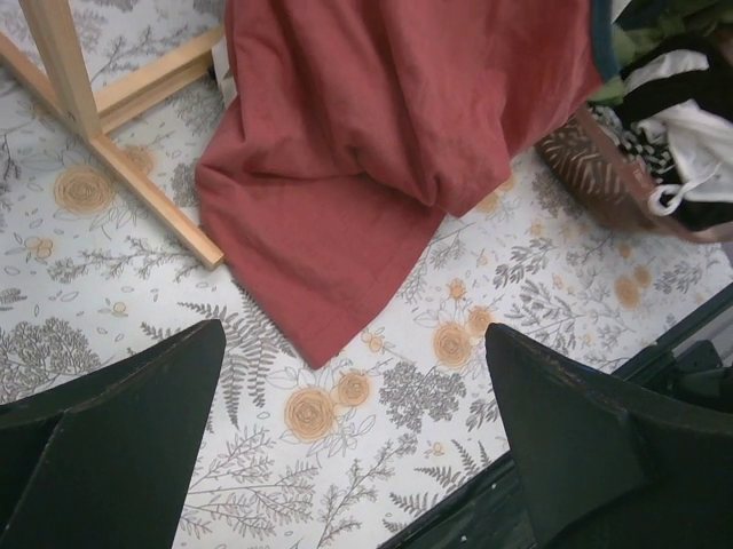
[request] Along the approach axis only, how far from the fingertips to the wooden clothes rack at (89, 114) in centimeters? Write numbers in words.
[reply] nineteen centimetres
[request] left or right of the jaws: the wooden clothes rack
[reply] left
